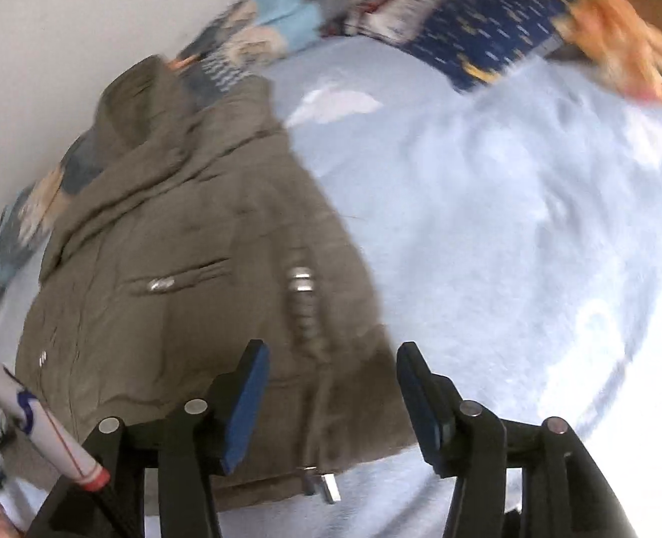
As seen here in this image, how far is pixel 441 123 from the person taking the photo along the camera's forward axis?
0.914 feet

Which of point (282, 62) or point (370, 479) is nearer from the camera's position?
point (370, 479)

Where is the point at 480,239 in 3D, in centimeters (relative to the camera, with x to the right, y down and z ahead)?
(9.9, -2.0, 18.8)

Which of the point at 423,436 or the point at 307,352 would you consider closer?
the point at 423,436

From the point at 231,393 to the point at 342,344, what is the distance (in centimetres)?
7.3

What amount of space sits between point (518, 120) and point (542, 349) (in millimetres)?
238

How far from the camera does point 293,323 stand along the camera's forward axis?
0.157 m

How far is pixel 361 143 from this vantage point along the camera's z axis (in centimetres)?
29.6

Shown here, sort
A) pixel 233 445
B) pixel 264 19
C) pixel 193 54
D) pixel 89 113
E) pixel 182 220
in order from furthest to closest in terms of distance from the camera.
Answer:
1. pixel 89 113
2. pixel 193 54
3. pixel 264 19
4. pixel 182 220
5. pixel 233 445

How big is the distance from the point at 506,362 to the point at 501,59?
0.408m

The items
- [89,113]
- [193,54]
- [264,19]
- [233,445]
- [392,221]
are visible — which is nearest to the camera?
[233,445]

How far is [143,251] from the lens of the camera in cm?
25.0

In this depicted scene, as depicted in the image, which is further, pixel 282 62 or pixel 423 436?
pixel 282 62

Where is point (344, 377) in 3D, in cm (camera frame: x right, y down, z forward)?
(0.6, 5.0, 13.7)

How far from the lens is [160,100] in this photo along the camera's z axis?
0.486 metres

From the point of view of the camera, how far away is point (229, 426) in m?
0.068

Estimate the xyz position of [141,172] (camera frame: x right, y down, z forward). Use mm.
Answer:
(-242, -123, 325)

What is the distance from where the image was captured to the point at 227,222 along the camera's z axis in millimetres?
230

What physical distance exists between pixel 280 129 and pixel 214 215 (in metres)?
0.150

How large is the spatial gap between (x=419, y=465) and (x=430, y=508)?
0.026m

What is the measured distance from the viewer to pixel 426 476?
0.128 meters

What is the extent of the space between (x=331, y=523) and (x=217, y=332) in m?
0.132

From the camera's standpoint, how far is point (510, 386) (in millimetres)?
139
